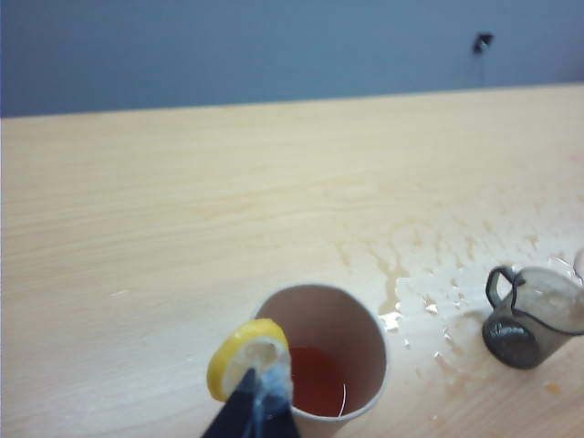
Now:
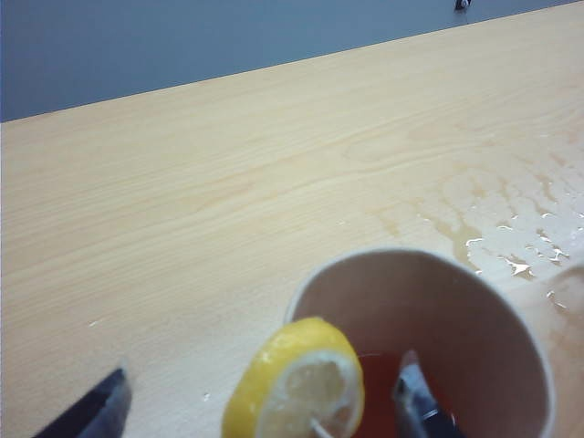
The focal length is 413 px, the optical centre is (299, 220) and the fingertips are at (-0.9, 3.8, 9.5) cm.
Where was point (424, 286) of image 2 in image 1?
[339, 311]
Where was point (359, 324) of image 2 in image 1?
[298, 326]
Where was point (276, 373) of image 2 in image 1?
[241, 344]
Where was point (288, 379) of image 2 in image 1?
[247, 348]
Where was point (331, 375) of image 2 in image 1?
[270, 350]
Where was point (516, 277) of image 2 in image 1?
[424, 312]
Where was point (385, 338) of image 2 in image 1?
[314, 337]
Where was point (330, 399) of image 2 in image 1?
[267, 362]
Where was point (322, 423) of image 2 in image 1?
[261, 374]
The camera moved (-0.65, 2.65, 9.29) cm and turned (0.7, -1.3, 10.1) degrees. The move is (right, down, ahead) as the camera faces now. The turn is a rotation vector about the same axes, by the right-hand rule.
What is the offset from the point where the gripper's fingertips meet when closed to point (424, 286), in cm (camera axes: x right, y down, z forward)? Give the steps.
Match in image 1: (339, 311)
Lens distortion: small
With the camera's turn undone = (339, 311) rotated by (-0.7, 1.3, -10.1) degrees = (364, 307)
Parallax in x = 364 − 424 = -60 px
Pixels from centre = 364 − 299 = 65 px
Depth = (focal length × move right − pixels from centre × move ahead) / parallax = (413 × (-0.65) − 65 × 9.29) / (-60) = (-268.45 − 603.85) / (-60) = -872.3 / (-60) = 14.5 cm
Right of the camera = (x − centre x) × depth / focal length = (424 − 299) × 14.5 / 413 = 4.4 cm
Down from the camera = (y − centre y) × depth / focal length = (286 − 220) × 14.5 / 413 = 2.3 cm
Offset = (right, down, depth) − fingertips = (4.4, 2.3, 14.5) − (-0.9, 3.8, 9.5) = (5.3, -1.5, 5.0) cm
Would closing now pinch that exact spot? no
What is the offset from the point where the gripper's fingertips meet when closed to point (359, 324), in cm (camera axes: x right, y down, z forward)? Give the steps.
Match in image 1: (298, 326)
Lens distortion: small
With the camera's turn undone = (298, 326) rotated by (-0.7, 1.3, -10.1) degrees = (326, 329)
Parallax in x = 326 − 359 = -33 px
Pixels from centre = 326 − 299 = 27 px
Depth = (focal length × move right − pixels from centre × move ahead) / parallax = (413 × (-0.65) − 27 × 9.29) / (-33) = (-268.45 − 250.83) / (-33) = -519.28 / (-33) = 15.7 cm
Right of the camera = (x − centre x) × depth / focal length = (359 − 299) × 15.7 / 413 = 2.3 cm
Down from the camera = (y − centre y) × depth / focal length = (324 − 220) × 15.7 / 413 = 4.0 cm
Offset = (right, down, depth) − fingertips = (2.3, 4.0, 15.7) − (-0.9, 3.8, 9.5) = (3.2, 0.2, 6.2) cm
Would closing now pinch that exact spot? no
